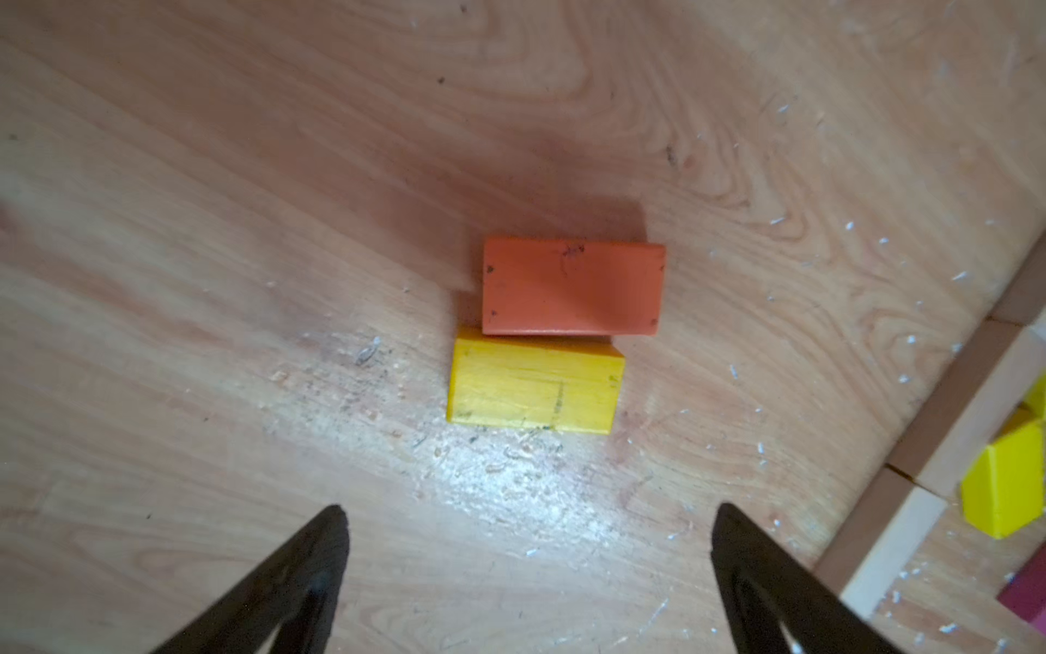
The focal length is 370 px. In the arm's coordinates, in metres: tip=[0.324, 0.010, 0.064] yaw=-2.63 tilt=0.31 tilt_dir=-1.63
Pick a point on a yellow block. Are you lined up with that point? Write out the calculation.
Yellow block: at (521, 382)
Where the gripper would land: (507, 427)
Offset right in the picture ≈ 0.003 m
Offset up in the picture ≈ 0.022 m
Picture right, in the arm's axes = (cos(yaw), sin(yaw)) = (cos(-2.63), sin(-2.63)) = (-0.872, -0.490)
Picture up, in the arm's axes = (-sin(yaw), cos(yaw)) = (0.490, -0.872)
Move = offset right × picture right + offset up × picture up = 0.003 × (-0.872, -0.490) + 0.022 × (0.490, -0.872) = (0.008, -0.021) m
Target = tip + move = (0.324, 0.010) + (0.008, -0.021) = (0.332, -0.011) m
Length of the move = √(0.008² + (-0.021)²) = 0.022 m
Lined up (within 0.02 m)? 0.022 ≥ 0.02, so no
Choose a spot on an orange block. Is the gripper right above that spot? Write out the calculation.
Orange block: at (557, 287)
Where the gripper would land: (507, 427)
Offset right in the picture ≈ 0.015 m
Offset up in the picture ≈ 0.052 m
Picture right, in the arm's axes = (cos(yaw), sin(yaw)) = (cos(-2.63), sin(-2.63)) = (-0.872, -0.490)
Picture up, in the arm's axes = (-sin(yaw), cos(yaw)) = (0.490, -0.872)
Move = offset right × picture right + offset up × picture up = 0.015 × (-0.872, -0.490) + 0.052 × (0.490, -0.872) = (0.012, -0.053) m
Target = tip + move = (0.324, 0.010) + (0.012, -0.053) = (0.336, -0.043) m
Length of the move = √(0.012² + (-0.053)²) = 0.054 m
Lined up (within 0.02 m)? 0.054 ≥ 0.02, so no
